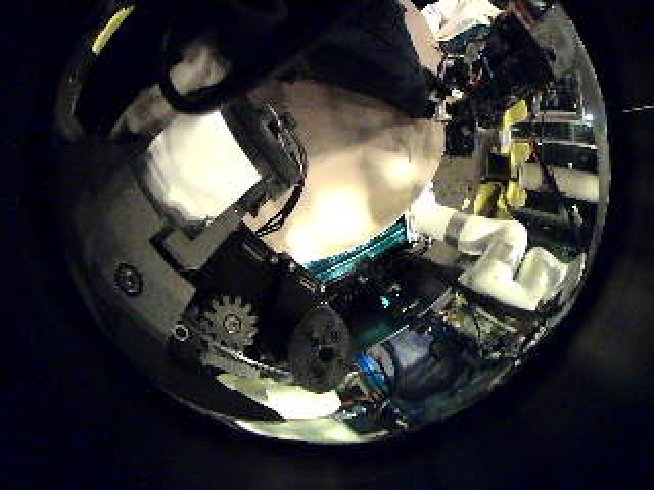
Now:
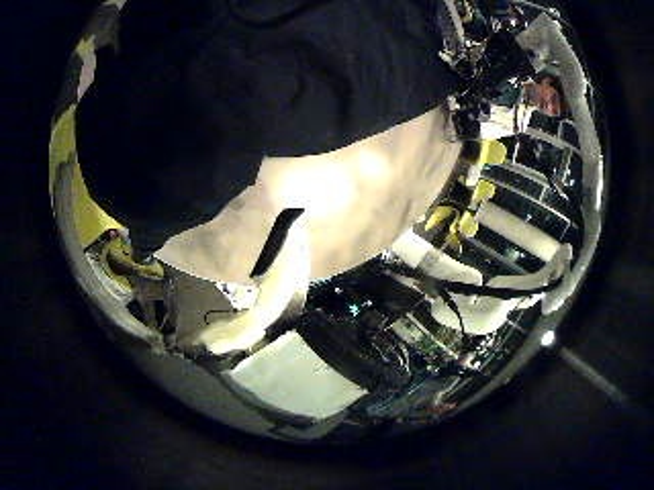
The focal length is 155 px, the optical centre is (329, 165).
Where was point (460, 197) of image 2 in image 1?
[500, 168]
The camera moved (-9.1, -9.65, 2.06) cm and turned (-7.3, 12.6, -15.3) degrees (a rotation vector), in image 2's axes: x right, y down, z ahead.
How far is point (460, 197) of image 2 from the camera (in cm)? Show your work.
Same point in image 1: (500, 168)
Lens distortion: too large to triangulate
Depth ≈ 243.2 cm
